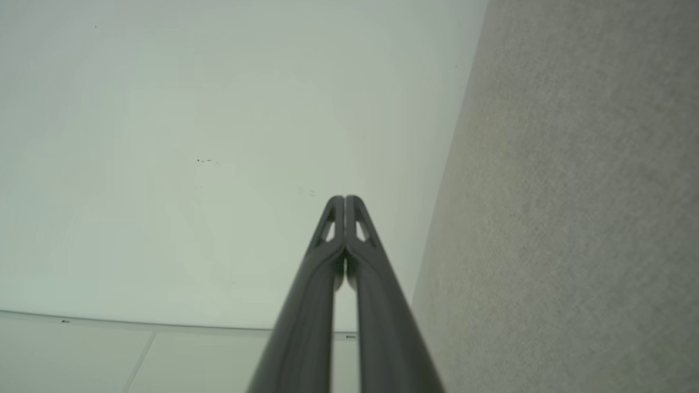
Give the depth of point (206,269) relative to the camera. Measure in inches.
35.4 inches
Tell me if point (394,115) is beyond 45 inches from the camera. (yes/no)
no
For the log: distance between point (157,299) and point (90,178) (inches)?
20.5 inches
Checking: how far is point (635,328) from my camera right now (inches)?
5.6 inches
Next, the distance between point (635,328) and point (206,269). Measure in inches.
38.5 inches
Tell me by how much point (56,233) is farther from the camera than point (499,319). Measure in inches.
22.3 inches
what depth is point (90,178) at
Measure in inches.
27.9 inches
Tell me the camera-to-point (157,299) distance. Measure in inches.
40.1 inches
